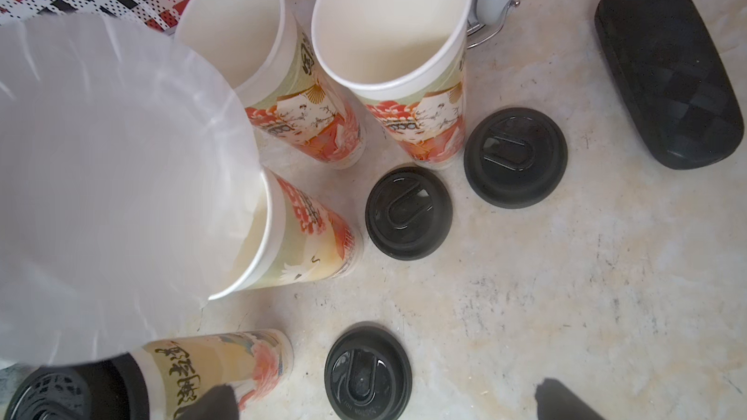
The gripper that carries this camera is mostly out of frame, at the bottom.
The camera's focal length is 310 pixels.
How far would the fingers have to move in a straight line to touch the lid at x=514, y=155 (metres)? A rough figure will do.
Approximately 0.25 metres.

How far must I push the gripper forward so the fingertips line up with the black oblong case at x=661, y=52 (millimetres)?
Approximately 216 millimetres.

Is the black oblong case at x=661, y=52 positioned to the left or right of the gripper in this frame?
Right.

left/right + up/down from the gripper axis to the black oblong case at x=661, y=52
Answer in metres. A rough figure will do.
0.21 metres right, then 0.10 metres up.

